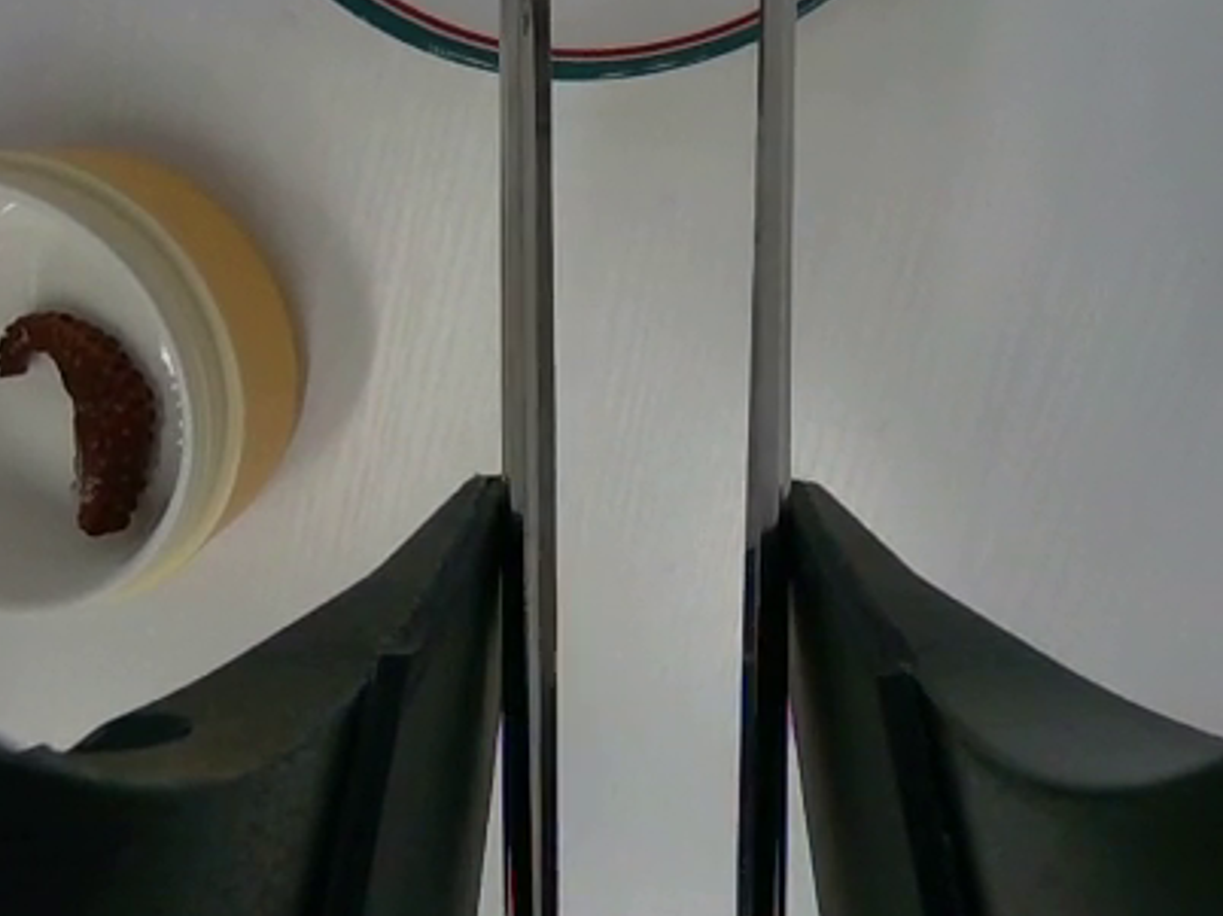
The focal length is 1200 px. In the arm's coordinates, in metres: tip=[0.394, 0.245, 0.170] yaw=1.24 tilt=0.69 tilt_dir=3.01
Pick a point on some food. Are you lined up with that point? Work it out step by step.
Food: pixel (114, 409)
Where the gripper would land, going straight down: (751, 306)
Gap right in the picture: about -0.162 m
Gap up in the picture: about -0.026 m
Picture right, in the arm's axes = (cos(yaw), sin(yaw)) = (cos(1.24), sin(1.24)) = (0.325, 0.946)
Picture up, in the arm's axes = (-sin(yaw), cos(yaw)) = (-0.946, 0.325)
Move = gap right * picture right + gap up * picture up = -0.162 * (0.325, 0.946) + (-0.026) * (-0.946, 0.325) = (-0.028, -0.162) m
New position = tip + move = (0.394, 0.245) + (-0.028, -0.162) = (0.366, 0.083) m
Distance to move = sqrt((-0.028)^2 + (-0.162)^2) = 0.164 m
Lined up (within 0.02 m)? 0.164 >= 0.02, so no
